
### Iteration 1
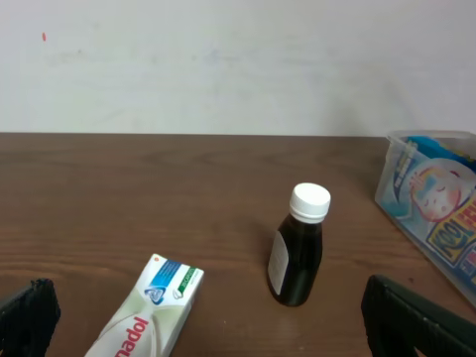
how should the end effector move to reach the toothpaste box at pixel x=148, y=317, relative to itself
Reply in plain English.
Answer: Move the gripper 0.041 meters left, 0.130 meters down and 0.102 meters forward.
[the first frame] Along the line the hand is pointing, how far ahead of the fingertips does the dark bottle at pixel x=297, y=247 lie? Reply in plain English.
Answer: 0.143 meters or so.

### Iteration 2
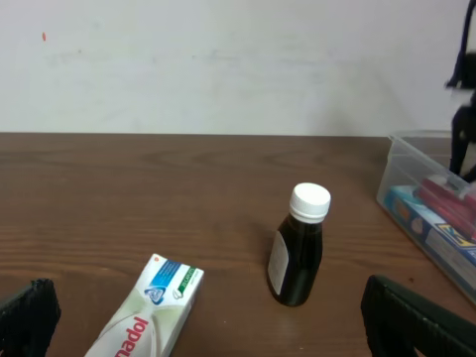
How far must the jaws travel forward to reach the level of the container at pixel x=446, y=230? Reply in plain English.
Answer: 0.205 meters ahead.

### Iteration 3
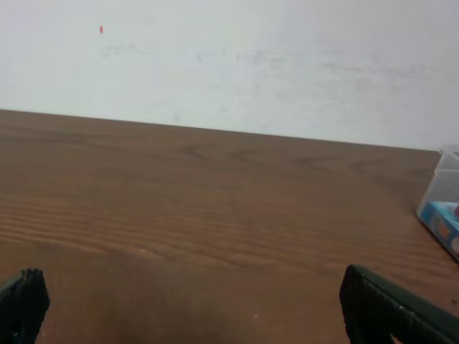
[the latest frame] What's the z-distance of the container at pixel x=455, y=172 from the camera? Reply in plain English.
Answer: Close to 0.352 meters.
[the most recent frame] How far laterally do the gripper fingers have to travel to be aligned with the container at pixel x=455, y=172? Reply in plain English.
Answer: About 0.307 meters right.
